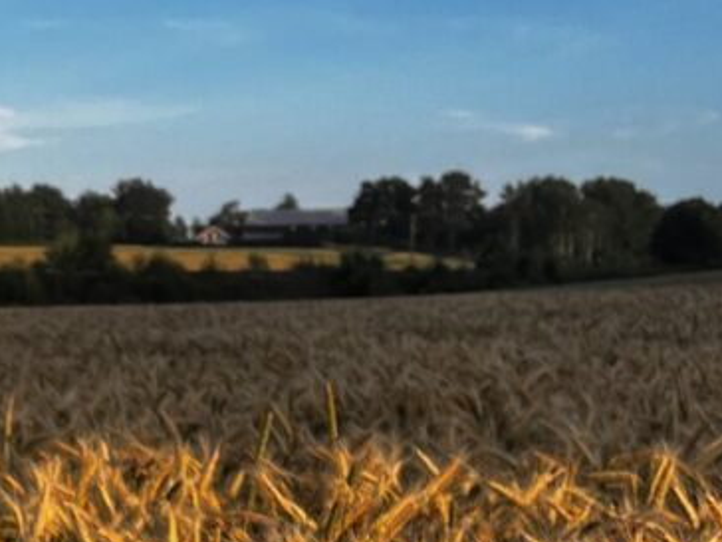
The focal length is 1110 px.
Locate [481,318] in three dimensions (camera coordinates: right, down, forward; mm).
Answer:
(1143, 464, 10757)

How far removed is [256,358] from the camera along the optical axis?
569 centimetres

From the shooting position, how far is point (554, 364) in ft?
15.2

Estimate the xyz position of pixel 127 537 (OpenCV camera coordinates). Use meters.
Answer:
(-0.33, 0.38, 1.56)

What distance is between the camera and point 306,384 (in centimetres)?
391

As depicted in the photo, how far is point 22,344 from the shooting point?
8436mm

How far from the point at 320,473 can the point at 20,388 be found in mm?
2413

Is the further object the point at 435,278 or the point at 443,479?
the point at 435,278

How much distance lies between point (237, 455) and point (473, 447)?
594 mm

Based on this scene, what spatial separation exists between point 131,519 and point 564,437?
1.11 metres

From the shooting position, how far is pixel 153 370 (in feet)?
15.6

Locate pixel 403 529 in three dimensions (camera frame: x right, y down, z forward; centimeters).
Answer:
(7, 40, 172)

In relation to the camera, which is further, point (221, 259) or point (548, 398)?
point (221, 259)

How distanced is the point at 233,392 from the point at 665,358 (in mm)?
2049

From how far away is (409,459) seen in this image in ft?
7.71

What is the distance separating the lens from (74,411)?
3.37m

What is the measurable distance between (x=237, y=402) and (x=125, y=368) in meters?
1.89

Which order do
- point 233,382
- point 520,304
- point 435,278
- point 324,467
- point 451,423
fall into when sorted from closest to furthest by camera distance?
point 324,467
point 451,423
point 233,382
point 520,304
point 435,278

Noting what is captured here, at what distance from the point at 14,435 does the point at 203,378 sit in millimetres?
1613

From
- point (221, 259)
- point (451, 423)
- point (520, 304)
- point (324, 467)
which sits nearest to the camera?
point (324, 467)

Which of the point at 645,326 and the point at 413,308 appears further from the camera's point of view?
the point at 413,308

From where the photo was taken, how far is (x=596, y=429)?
111 inches

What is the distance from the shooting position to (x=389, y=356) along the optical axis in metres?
5.39
